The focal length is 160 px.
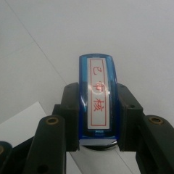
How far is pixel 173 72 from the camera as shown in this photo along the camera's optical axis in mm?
202

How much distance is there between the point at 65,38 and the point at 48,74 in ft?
0.217

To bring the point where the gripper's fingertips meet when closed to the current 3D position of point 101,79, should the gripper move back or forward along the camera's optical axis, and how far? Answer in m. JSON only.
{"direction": "back", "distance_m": 0.020}

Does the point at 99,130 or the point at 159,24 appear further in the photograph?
the point at 159,24

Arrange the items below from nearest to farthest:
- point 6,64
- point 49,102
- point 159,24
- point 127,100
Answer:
point 127,100 < point 49,102 < point 6,64 < point 159,24

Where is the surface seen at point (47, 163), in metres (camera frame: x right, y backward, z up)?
(-0.012, -0.048, -0.024)

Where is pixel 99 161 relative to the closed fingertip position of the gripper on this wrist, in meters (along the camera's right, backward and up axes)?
(0.008, -0.041, -0.066)

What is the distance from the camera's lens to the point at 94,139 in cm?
8.6

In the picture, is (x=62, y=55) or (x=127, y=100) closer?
(x=127, y=100)

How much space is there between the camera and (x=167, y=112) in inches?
6.95

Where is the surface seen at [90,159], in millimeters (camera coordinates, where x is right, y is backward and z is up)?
(4, -154, -71)

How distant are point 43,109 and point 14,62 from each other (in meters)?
0.087

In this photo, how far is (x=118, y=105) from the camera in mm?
86

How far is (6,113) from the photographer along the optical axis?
0.180m

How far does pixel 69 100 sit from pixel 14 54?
0.177m

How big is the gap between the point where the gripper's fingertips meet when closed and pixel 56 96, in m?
0.087

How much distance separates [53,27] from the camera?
0.813ft

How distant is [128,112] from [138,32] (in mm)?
196

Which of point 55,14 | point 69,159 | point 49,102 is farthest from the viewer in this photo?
point 55,14

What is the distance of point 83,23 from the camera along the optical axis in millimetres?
251

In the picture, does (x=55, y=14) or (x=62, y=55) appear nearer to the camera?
(x=62, y=55)

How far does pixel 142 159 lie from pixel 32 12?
281 millimetres

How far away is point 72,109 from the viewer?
0.250ft

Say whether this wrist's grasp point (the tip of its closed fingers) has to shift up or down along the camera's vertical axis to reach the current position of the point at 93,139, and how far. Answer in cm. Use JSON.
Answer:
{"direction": "down", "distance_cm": 2.2}

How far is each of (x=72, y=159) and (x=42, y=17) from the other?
0.736 ft

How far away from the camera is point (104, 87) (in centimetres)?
9.1

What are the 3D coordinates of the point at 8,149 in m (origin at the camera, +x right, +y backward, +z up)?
(-0.029, -0.057, -0.023)
